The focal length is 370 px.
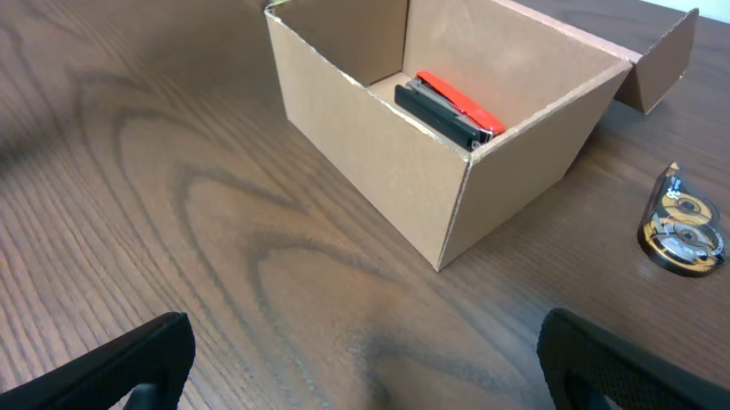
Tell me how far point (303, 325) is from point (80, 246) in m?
0.167

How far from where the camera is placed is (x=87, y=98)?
35.5cm

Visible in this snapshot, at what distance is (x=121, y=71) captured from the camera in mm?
384

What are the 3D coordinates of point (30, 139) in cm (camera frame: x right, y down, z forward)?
(-28.7, -5.6, 31.8)

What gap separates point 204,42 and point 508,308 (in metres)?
0.413

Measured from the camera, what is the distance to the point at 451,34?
30.2cm

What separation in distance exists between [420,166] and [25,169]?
32.0cm

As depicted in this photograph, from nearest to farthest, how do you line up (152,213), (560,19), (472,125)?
(152,213)
(472,125)
(560,19)

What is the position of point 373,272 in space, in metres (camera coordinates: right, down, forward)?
(0.008, 0.044, 0.235)

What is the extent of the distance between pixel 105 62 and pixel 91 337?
1.047ft

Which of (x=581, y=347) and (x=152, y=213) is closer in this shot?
(x=581, y=347)

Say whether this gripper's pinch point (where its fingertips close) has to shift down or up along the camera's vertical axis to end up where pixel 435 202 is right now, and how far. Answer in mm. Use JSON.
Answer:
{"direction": "up", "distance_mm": 36}

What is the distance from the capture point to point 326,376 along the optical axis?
0.197 meters

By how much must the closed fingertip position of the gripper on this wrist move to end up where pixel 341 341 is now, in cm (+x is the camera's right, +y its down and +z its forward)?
(-1.1, 4.3, 11.4)

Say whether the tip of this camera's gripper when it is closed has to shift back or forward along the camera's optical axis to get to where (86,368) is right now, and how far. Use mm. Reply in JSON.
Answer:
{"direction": "back", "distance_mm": 31}

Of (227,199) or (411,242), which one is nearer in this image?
(411,242)

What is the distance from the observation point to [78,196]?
27.7 centimetres

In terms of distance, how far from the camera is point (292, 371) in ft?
0.653

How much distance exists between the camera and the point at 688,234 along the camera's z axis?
9.27 inches

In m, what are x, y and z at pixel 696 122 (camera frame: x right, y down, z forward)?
(0.296, -0.072, 0.324)

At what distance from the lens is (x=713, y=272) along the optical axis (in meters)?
0.232

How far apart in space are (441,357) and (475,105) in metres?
0.202

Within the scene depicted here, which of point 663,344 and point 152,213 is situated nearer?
point 663,344

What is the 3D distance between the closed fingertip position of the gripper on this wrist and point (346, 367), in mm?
118

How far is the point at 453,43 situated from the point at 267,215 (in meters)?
0.204

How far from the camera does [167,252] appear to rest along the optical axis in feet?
0.807

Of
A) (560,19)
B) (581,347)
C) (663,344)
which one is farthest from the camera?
(560,19)
